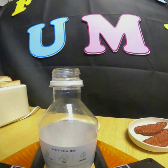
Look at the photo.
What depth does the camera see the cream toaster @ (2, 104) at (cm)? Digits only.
33.6
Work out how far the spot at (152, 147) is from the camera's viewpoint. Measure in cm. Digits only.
16.5
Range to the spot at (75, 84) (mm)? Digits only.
98
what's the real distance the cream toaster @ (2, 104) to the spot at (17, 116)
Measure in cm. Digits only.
9.9
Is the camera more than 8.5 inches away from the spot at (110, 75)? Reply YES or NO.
YES
